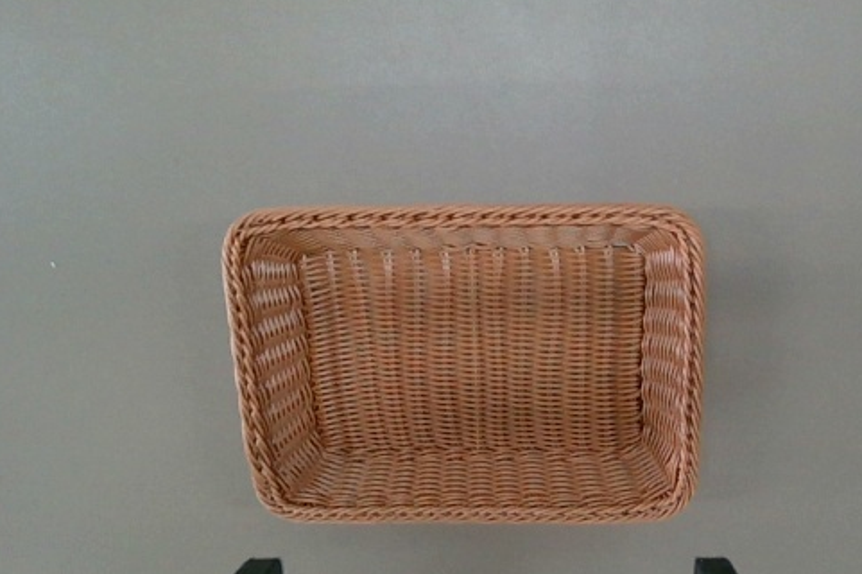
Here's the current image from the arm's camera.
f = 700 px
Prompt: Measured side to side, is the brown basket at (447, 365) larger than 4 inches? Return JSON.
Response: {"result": true}

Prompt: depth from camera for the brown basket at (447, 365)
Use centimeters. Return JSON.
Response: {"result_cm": 56.3}

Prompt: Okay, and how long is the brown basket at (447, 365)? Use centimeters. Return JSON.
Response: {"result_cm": 33.7}

